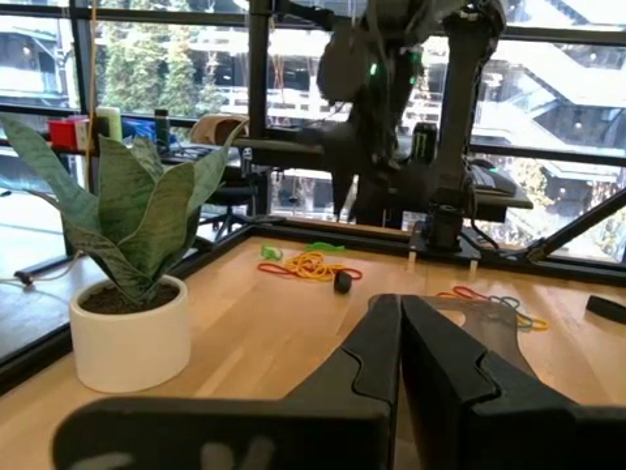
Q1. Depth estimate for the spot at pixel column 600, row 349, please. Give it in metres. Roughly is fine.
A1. about 0.47m

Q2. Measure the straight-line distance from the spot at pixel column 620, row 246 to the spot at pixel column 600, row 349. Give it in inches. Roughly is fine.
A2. about 78in

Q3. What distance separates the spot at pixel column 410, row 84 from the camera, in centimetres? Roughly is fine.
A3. about 49cm

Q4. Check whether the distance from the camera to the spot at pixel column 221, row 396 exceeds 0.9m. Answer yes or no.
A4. no

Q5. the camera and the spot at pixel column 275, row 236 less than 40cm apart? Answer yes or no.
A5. no

